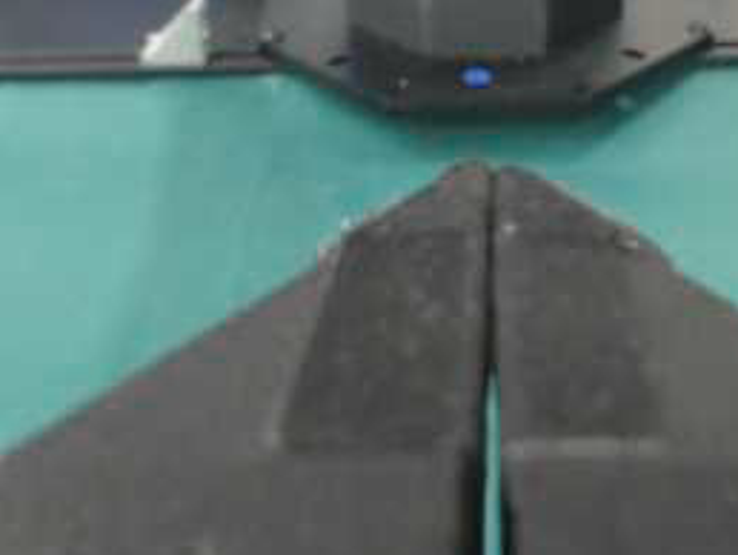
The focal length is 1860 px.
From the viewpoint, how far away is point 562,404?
0.349 feet

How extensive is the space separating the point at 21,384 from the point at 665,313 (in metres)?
0.54

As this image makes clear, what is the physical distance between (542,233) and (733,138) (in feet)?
2.10

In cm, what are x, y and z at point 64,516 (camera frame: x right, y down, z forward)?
(-1.4, 1.1, 8.9)

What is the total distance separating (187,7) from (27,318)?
217 mm

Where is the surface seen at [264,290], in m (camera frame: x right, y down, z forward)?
(-0.038, 0.005, 0.677)

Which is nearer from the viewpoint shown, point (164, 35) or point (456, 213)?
point (456, 213)

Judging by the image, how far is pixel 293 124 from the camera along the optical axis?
777 mm

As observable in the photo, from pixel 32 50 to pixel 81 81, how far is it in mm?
35

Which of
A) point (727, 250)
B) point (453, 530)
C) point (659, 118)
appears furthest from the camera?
point (659, 118)

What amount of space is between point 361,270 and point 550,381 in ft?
0.06

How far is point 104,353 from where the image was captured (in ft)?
2.13

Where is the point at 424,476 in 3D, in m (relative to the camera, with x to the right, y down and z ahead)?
(0.003, 0.010, 0.097)

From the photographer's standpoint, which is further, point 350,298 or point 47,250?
point 47,250

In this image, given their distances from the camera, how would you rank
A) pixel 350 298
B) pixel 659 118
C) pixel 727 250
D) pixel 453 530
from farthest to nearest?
pixel 659 118
pixel 727 250
pixel 350 298
pixel 453 530

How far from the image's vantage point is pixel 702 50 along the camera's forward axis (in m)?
0.81

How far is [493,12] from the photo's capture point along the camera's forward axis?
0.77 meters

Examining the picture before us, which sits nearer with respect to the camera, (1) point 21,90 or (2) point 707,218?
(2) point 707,218

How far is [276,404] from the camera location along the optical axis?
0.335 feet

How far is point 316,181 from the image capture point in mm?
736

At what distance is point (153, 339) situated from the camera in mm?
654

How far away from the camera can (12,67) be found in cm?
81.9
